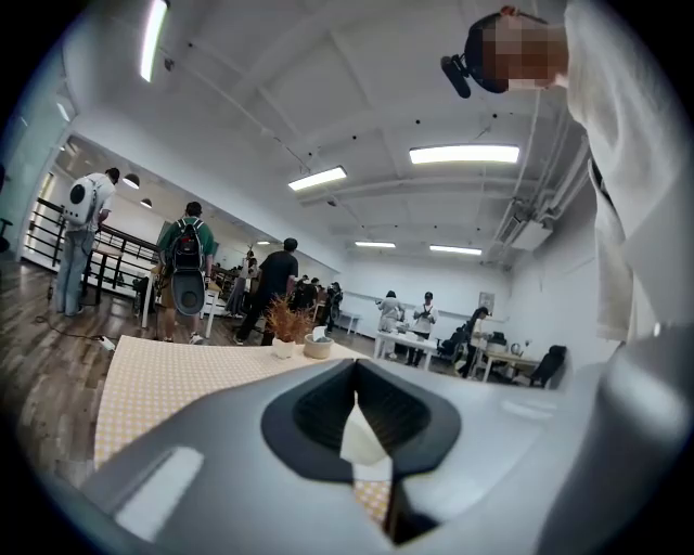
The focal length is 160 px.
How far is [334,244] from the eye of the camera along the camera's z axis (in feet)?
19.543

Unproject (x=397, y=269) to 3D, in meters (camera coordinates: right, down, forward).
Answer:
(1.583, -0.226, 5.453)

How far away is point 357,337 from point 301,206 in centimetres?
440.1

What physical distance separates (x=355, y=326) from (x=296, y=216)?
4115mm

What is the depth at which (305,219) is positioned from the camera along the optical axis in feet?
15.434

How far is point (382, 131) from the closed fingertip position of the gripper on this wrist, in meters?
3.156

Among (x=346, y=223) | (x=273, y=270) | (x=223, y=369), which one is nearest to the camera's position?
(x=223, y=369)

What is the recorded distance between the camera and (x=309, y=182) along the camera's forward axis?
256.7 centimetres

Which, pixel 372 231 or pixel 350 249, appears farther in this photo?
pixel 350 249

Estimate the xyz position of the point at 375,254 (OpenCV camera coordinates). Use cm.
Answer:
(90.7, -80.1, 591.3)

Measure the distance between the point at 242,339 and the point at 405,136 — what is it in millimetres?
4155

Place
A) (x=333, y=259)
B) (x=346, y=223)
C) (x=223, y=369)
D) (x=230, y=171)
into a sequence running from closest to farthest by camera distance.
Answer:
(x=223, y=369), (x=230, y=171), (x=346, y=223), (x=333, y=259)

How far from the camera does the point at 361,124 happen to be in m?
2.080

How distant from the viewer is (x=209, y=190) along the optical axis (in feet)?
8.148

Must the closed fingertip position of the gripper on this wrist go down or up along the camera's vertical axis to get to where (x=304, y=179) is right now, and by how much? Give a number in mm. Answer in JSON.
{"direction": "up", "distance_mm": 1716}

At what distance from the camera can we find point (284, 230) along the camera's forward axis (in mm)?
4249

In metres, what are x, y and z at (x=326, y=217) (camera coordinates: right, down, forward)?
(-0.760, -1.859, 4.971)

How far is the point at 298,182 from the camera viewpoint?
8.565 feet

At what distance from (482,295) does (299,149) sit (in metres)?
6.075

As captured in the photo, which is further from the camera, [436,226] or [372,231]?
[372,231]

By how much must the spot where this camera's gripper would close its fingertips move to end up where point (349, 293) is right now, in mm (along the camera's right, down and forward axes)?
(-55, 589, 5920)

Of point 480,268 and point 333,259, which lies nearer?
point 480,268

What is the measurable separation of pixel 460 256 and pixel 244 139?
21.235ft

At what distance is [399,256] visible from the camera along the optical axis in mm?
5524

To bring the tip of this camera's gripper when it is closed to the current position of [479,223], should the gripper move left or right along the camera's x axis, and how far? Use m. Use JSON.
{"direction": "right", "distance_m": 3.042}

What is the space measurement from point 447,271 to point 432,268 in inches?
19.38

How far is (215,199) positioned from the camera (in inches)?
103.71
